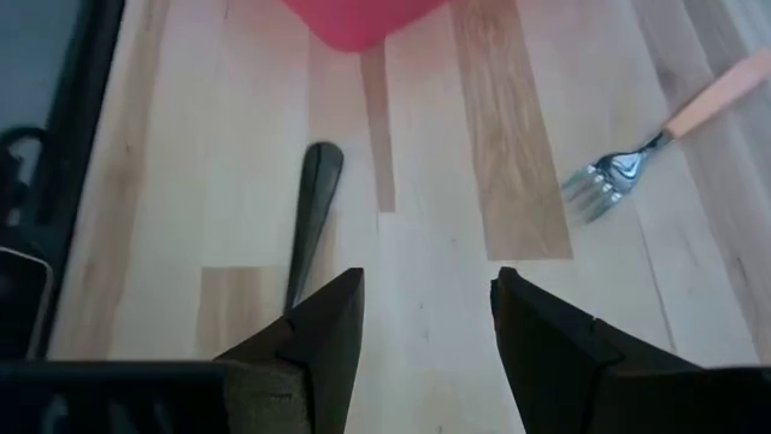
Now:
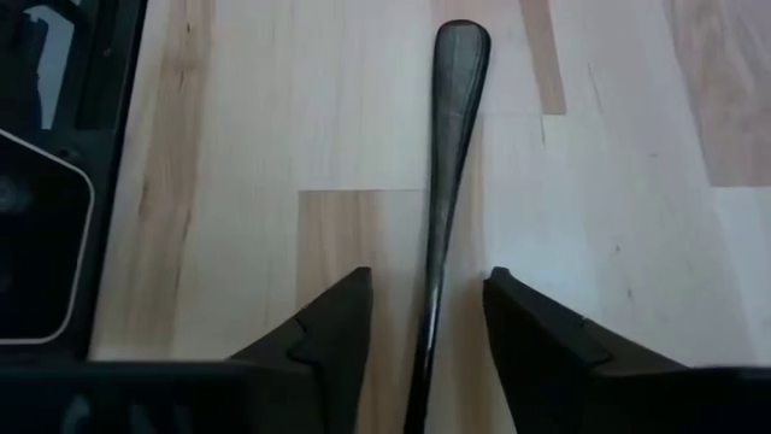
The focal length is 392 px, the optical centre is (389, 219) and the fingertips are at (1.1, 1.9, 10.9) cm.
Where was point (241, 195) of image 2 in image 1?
[162, 271]
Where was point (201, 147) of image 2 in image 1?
[134, 237]
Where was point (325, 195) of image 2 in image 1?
[221, 270]
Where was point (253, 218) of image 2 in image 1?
[170, 287]
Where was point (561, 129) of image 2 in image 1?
[391, 223]
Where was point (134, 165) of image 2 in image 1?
[81, 251]
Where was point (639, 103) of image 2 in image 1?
[446, 202]
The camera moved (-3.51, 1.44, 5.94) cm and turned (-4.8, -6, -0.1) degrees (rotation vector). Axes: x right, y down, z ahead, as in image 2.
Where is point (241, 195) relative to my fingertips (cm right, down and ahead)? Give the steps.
Same point in image 1: (162, 271)
Lens distortion: small
Without the rotation = (162, 271) rotated by (4.8, 6, 0.1) degrees = (215, 236)
Shift in y = 236 - 195 = 41 px
Pixels from centre = 236 - 219 = 17 px
Depth = (focal length * move down - pixels from centre * move ahead) / shift = (392 * 1.44 - 17 * 5.94) / 41 = (564.48 - 100.98) / 41 = 463.5 / 41 = 11.3 cm
Right of the camera = (x - centre x) * depth / focal length = (241 - 389) * 11.3 / 392 = -4.3 cm
Down from the camera = (y - centre y) * depth / focal length = (195 - 219) * 11.3 / 392 = -0.7 cm
From the fingertips = (right, down, depth) - fingertips = (-4.3, -0.7, 11.3) - (1.1, 1.9, 10.9) = (-5.4, -2.6, 0.4) cm
Between the fingers? no
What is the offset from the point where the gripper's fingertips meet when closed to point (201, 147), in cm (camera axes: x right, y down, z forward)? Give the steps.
Same point in image 1: (134, 237)
Lens distortion: small
Without the rotation = (134, 237) rotated by (4.8, 6, 0.1) degrees = (189, 204)
Shift in y = 204 - 147 = 57 px
Pixels from centre = 204 - 219 = -15 px
Depth = (focal length * move down - pixels from centre * move ahead) / shift = (392 * 1.44 - (-15) * 5.94) / 57 = (564.48 - (-89.1)) / 57 = 653.58 / 57 = 11.5 cm
Right of the camera = (x - centre x) * depth / focal length = (201 - 389) * 11.5 / 392 = -5.5 cm
Down from the camera = (y - centre y) * depth / focal length = (147 - 219) * 11.5 / 392 = -2.1 cm
From the fingertips = (right, down, depth) - fingertips = (-5.5, -2.1, 11.5) - (1.1, 1.9, 10.9) = (-6.6, -4.0, 0.6) cm
Between the fingers? no
